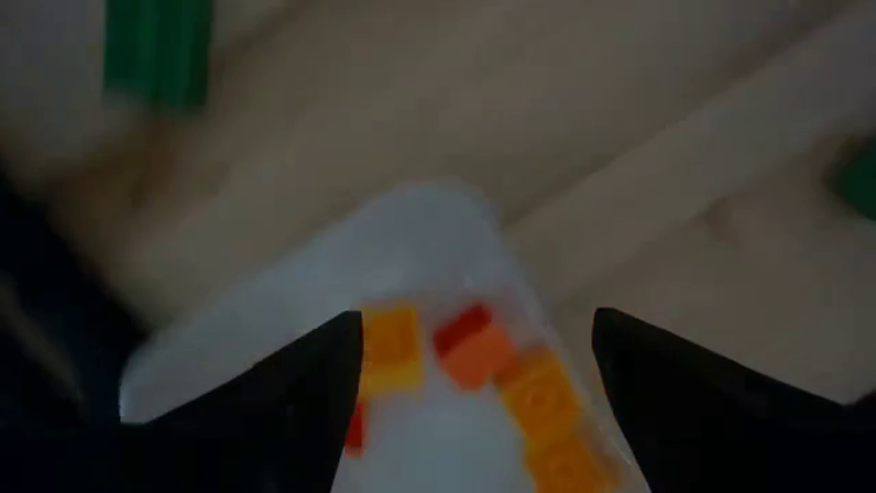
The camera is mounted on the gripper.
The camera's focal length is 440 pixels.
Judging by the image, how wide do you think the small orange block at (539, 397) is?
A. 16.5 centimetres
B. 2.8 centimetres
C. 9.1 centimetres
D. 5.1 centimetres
B. 2.8 centimetres
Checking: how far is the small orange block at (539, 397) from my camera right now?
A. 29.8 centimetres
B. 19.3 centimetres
B. 19.3 centimetres
